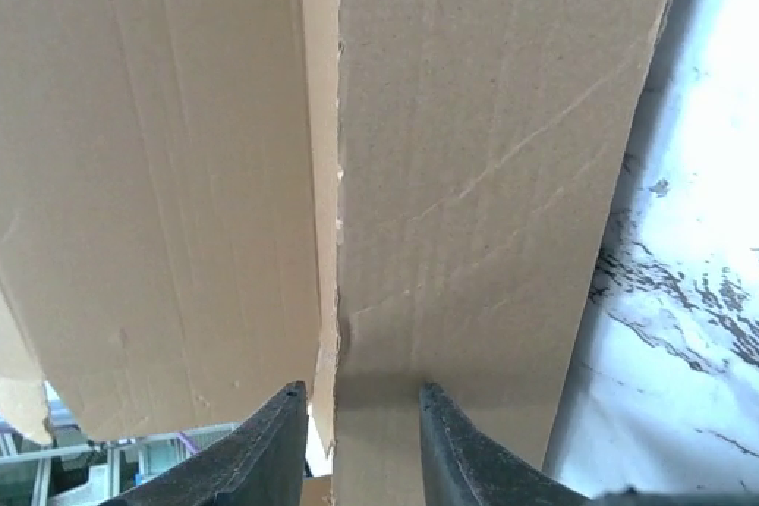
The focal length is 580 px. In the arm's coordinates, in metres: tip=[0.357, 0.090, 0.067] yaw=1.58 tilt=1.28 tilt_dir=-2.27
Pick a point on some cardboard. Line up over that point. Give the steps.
Cardboard: pixel (113, 242)
Spot straight below the gripper: (361, 395)
Offset right in the picture ≈ -0.223 m
Offset up in the picture ≈ 0.031 m
Picture right, in the arm's axes = (cos(yaw), sin(yaw)) = (cos(1.58), sin(1.58)) = (-0.009, 1.000)
Picture up, in the arm's axes = (-sin(yaw), cos(yaw)) = (-1.000, -0.009)
Move = offset right * picture right + offset up * picture up = -0.223 * (-0.009, 1.000) + 0.031 * (-1.000, -0.009) = (-0.029, -0.223) m
Goal = tip + move = (0.357, 0.090) + (-0.029, -0.223) = (0.328, -0.133) m
Distance to move = sqrt((-0.029)^2 + (-0.223)^2) = 0.225 m
Already lined up (within 0.02 m)? 0.225 >= 0.02, so no
